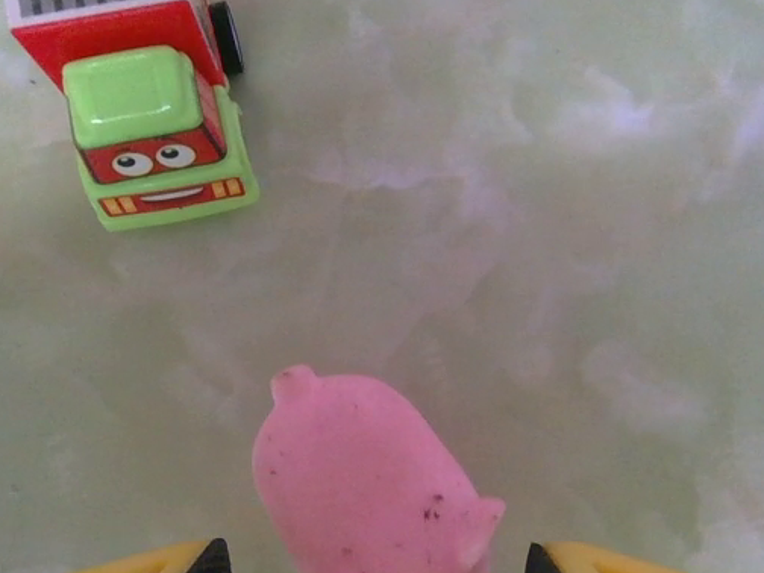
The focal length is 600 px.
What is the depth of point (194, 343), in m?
0.12
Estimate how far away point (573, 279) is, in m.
0.12
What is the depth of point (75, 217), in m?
0.12
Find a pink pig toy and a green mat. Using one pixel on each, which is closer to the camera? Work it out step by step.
Pink pig toy: pixel (370, 514), depth ~ 8.6 cm
Green mat: pixel (646, 287), depth ~ 11.8 cm
Depths: 8.6 < 11.8
Answer: pink pig toy
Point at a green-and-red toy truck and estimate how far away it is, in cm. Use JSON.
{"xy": [153, 120], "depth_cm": 9.1}
